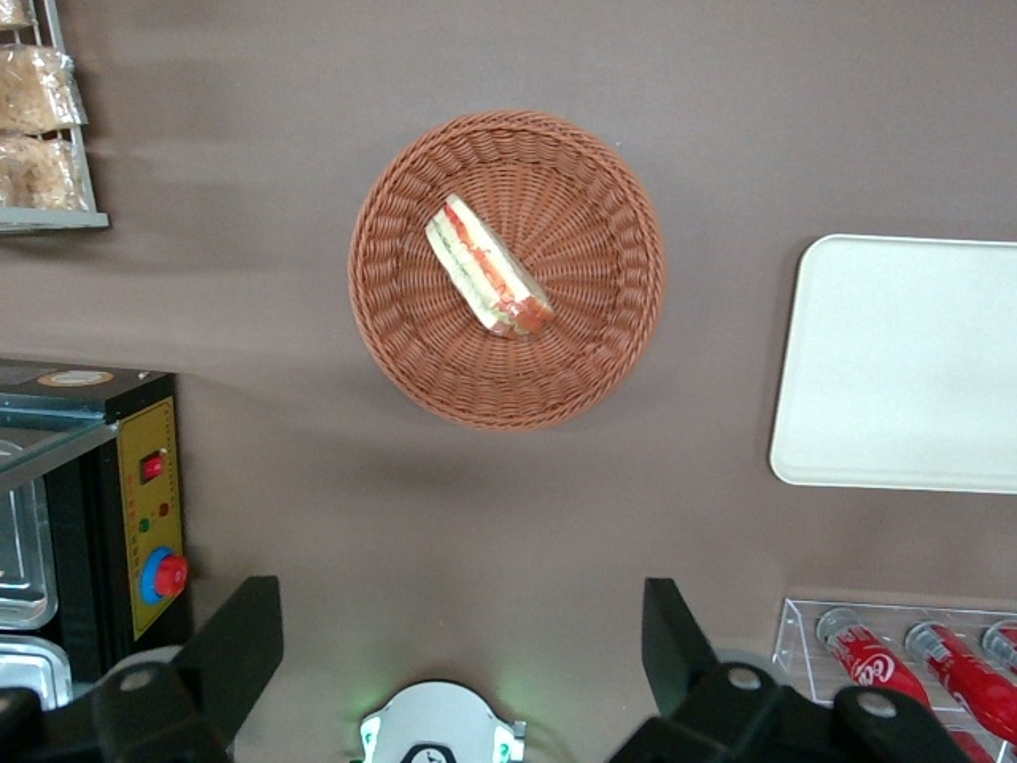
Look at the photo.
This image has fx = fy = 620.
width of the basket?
about 29.0 cm
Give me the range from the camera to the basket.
about 61.7 cm
